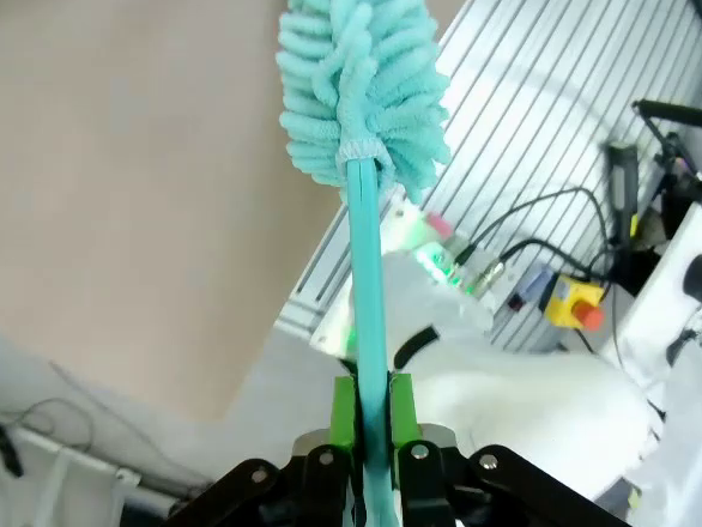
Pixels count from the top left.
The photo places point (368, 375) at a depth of thirteen centimetres.
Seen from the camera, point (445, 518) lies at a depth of eight centimetres.
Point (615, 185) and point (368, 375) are sixty-three centimetres apart.
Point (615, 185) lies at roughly fifty-nine centimetres from the camera.
